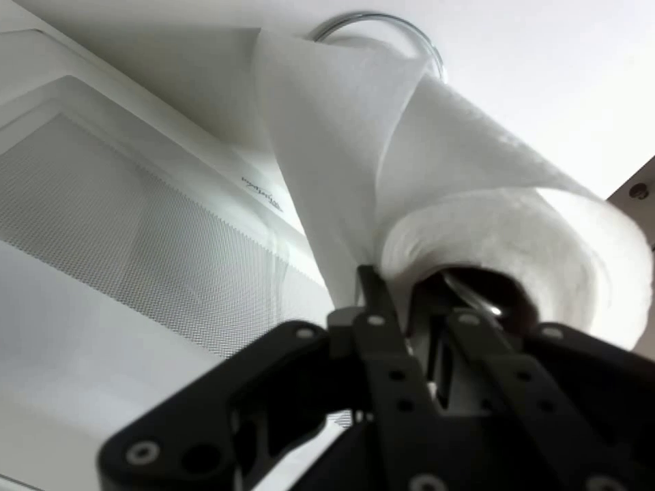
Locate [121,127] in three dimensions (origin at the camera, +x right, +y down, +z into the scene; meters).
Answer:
(-0.137, -0.079, 0.326)

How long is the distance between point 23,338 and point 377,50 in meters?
0.321

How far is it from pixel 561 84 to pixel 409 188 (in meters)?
0.335

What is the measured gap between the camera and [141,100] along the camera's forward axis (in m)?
0.355

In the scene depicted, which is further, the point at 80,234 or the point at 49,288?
the point at 80,234

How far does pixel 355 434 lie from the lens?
0.091m

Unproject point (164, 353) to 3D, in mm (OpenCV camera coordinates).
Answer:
(-62, 41, 187)

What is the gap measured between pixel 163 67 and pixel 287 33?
0.329 ft

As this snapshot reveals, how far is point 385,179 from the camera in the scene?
169 millimetres

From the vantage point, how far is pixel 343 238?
0.602ft

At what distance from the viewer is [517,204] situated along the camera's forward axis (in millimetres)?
152

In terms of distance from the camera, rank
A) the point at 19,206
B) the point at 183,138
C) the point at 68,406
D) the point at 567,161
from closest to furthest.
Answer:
the point at 68,406 < the point at 19,206 < the point at 183,138 < the point at 567,161

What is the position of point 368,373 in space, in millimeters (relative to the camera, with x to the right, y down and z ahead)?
(8, 25, 98)

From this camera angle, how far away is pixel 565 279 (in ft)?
0.521

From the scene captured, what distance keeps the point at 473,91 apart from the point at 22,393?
1.279 ft

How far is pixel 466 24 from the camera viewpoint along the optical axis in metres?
0.394

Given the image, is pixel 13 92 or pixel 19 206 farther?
pixel 13 92

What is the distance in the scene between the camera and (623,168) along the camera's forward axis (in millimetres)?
475

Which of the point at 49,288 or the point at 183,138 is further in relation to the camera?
the point at 183,138

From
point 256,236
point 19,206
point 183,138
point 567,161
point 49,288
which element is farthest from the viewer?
point 567,161

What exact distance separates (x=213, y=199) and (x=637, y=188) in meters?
0.857

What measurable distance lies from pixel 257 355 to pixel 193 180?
10.50 inches

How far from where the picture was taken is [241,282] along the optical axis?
0.324 meters
